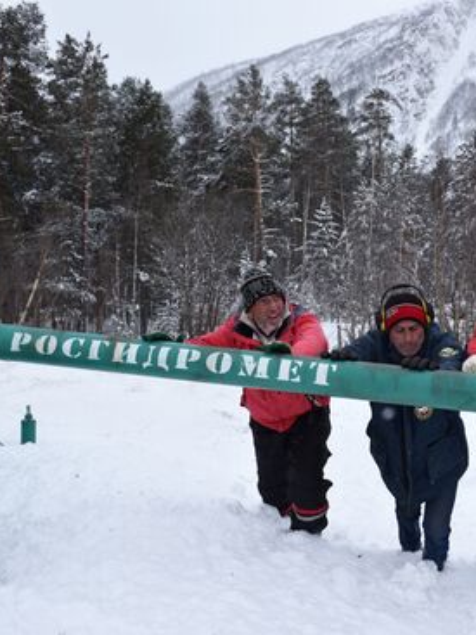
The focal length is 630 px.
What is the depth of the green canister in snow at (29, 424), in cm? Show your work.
Endpoints: (29, 405), (28, 443)
Physical size ≈ 39.9 cm
Size in the image = √((29 - 28)² + (443 - 405)²) = 38 px
Distance from the camera = focal length · physical size / size in the image = 630 · 39.9 / 38 = 661.5 cm
